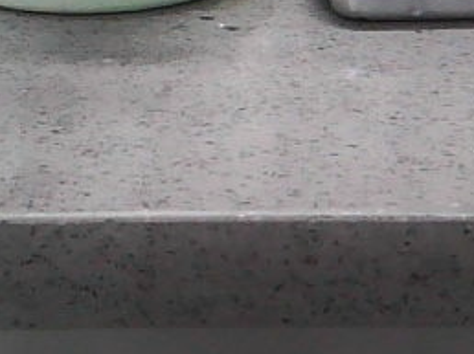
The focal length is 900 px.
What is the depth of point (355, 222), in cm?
26.0
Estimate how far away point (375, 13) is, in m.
0.390
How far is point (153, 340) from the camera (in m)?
0.297
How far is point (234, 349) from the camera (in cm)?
29.9
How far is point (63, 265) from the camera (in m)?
0.264
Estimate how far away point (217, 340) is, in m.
0.297
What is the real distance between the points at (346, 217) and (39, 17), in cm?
19.8
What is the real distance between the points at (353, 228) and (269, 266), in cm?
2.7
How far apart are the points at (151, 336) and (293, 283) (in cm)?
5.9
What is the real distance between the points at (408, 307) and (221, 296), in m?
0.056
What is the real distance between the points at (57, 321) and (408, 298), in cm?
10.6
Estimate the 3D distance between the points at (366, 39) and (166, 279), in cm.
16.7
